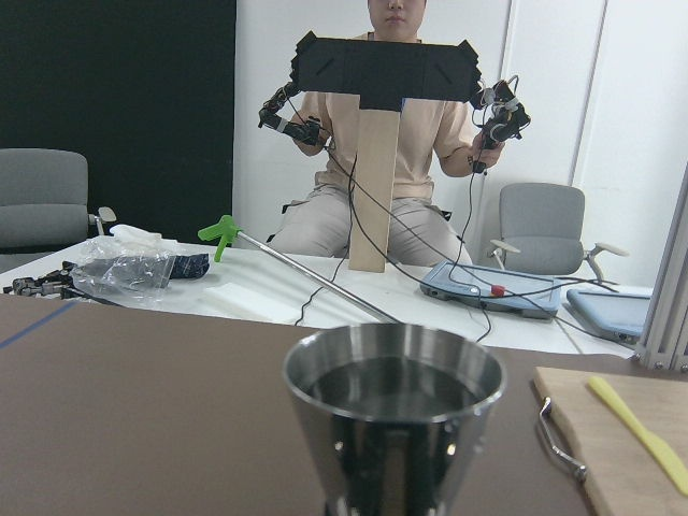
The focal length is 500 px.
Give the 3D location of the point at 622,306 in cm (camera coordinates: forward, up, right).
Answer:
(110.4, -10.2, 61.5)

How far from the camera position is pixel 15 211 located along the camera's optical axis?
2.123 m

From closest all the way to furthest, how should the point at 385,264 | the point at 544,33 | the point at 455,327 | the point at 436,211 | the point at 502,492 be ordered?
the point at 502,492 → the point at 455,327 → the point at 385,264 → the point at 436,211 → the point at 544,33

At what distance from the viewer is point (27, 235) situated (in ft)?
7.055

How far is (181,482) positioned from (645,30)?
2.697 meters

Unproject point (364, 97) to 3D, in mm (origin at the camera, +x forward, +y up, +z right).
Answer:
(1175, 384, 48)

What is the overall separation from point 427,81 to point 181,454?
986 millimetres

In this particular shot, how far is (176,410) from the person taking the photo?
477 mm

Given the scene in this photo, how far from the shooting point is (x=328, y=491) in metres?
0.253

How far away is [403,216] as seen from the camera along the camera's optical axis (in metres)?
1.597

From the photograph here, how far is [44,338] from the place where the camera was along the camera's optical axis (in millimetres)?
594

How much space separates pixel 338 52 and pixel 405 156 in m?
0.577

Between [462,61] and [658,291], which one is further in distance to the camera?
[462,61]

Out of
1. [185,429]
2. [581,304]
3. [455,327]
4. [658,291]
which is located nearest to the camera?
[185,429]

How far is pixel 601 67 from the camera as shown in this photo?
231.8 cm

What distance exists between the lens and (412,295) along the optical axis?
1.158m

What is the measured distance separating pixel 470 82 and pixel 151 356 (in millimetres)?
924

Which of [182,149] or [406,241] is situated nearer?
[406,241]

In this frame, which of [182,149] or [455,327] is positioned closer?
[455,327]

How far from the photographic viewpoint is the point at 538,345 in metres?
0.944

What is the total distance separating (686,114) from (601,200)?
0.537 m

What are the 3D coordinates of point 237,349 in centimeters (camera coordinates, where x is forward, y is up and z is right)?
(60.5, -10.8, -13.0)

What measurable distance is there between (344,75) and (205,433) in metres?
0.936
